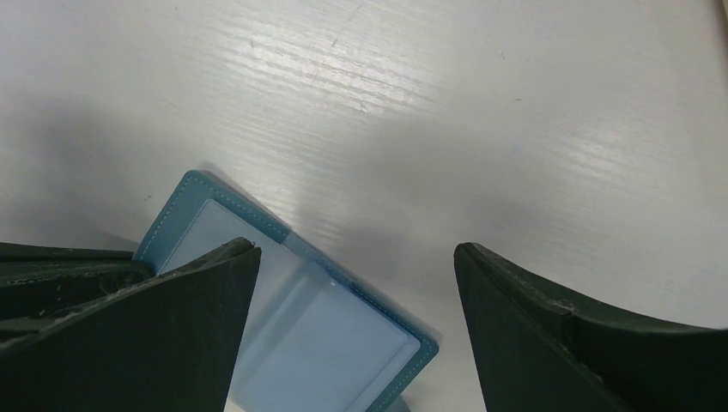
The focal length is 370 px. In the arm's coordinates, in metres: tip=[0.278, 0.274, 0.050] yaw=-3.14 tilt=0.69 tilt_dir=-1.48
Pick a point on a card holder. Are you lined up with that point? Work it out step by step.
Card holder: at (332, 355)
Spot straight below the gripper: (362, 224)
Offset right in the image: about -0.016 m
Offset up in the image: about -0.076 m
Image right, in the arm's axes = (cos(yaw), sin(yaw)) = (cos(-3.14), sin(-3.14)) = (-1.000, -0.002)
Image up, in the arm's axes = (-sin(yaw), cos(yaw)) = (0.002, -1.000)
Move = offset right * image right + offset up * image up = -0.016 * (-1.000, -0.002) + (-0.076) * (0.002, -1.000) = (0.016, 0.076) m
New position = tip + move = (0.278, 0.274) + (0.016, 0.076) = (0.294, 0.350) m
Length of the move = sqrt(0.016^2 + 0.076^2) = 0.078 m
Lined up (within 0.02 m)? 0.078 >= 0.02, so no
